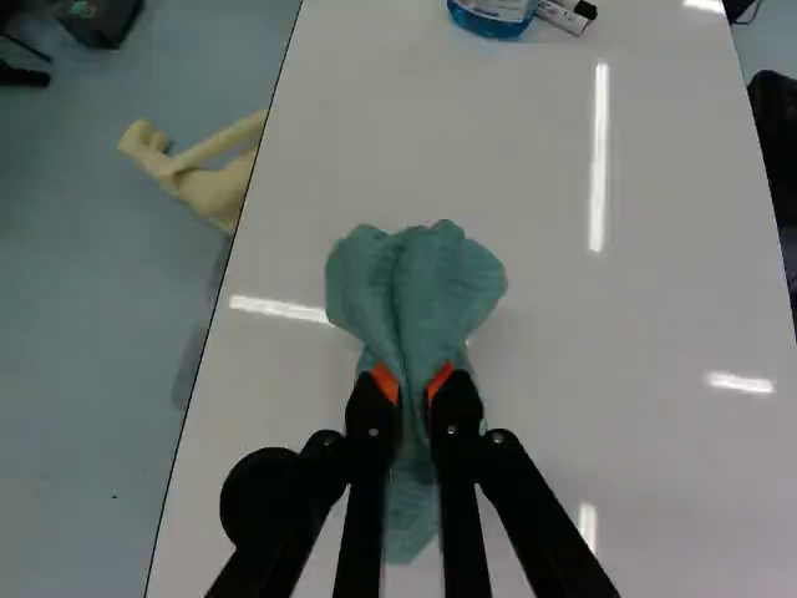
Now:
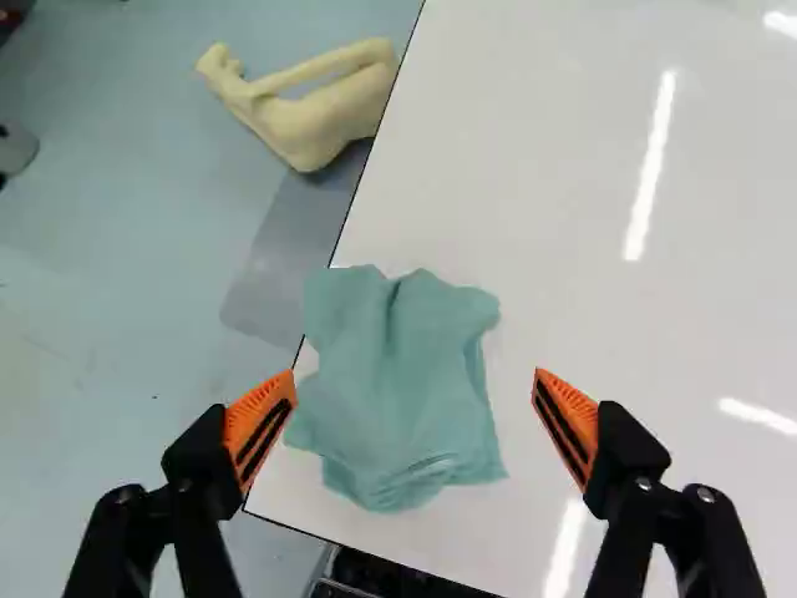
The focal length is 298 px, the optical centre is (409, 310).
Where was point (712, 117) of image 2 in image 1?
[587, 177]
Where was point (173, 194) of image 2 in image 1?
[110, 279]
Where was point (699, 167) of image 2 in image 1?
[577, 237]
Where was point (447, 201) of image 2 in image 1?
[309, 321]
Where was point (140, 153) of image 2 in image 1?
[72, 242]
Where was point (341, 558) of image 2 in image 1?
out of view
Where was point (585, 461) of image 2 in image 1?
on the gripper
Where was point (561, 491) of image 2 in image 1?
out of view
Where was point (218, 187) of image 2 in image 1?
[155, 265]
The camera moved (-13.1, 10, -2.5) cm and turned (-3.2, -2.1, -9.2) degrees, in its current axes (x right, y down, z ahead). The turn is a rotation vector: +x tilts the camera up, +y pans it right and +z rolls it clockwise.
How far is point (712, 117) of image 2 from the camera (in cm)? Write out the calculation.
Match in image 1: (587, 177)
Lens distortion: too large to triangulate
Depth ≈ 35.0 cm
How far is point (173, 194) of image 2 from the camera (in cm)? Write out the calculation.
Match in image 1: (110, 279)
Lens distortion: too large to triangulate
Depth ≈ 116.8 cm
